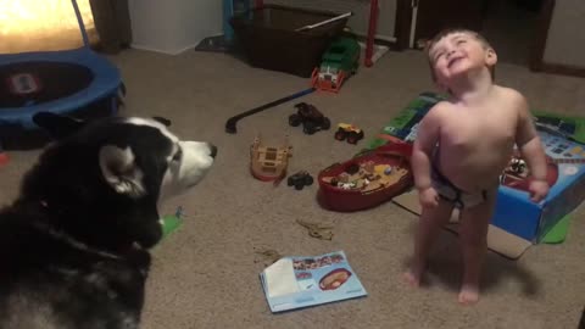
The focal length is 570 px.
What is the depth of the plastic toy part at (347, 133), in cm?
226.0
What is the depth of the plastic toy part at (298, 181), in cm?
198.8
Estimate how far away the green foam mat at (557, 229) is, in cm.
173.8
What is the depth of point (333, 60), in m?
2.82
